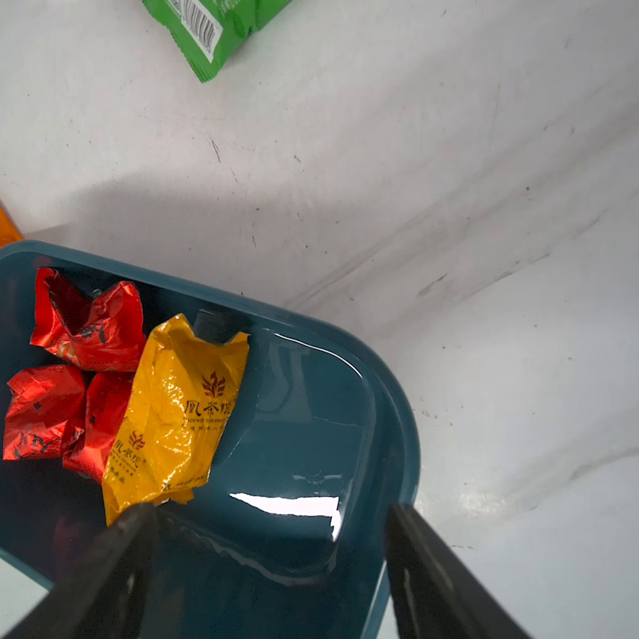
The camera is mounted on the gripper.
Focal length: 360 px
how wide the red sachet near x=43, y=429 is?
I'd put it at 5 cm.

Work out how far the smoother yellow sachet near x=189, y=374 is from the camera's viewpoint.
17 cm or so.

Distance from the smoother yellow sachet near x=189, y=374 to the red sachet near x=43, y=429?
Just about 10 cm.

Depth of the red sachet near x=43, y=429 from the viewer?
Close to 20 cm.

